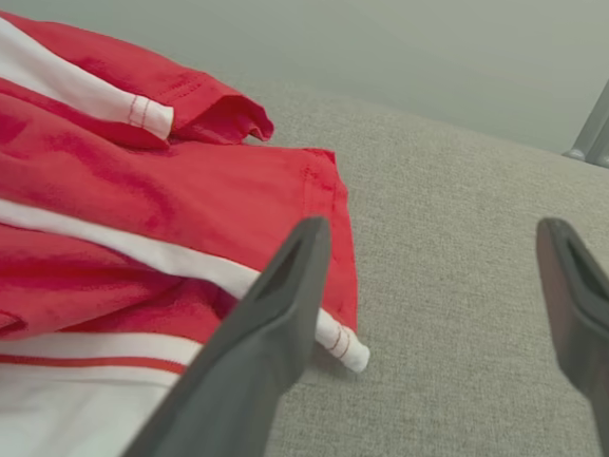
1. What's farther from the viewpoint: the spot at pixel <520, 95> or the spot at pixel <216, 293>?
spot at pixel <520, 95>
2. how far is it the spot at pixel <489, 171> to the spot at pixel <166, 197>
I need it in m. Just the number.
0.261
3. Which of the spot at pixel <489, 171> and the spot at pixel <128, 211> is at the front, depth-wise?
spot at pixel <128, 211>
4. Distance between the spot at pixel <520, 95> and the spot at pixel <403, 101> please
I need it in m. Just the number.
0.176
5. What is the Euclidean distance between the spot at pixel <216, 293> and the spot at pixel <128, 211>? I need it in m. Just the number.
0.044
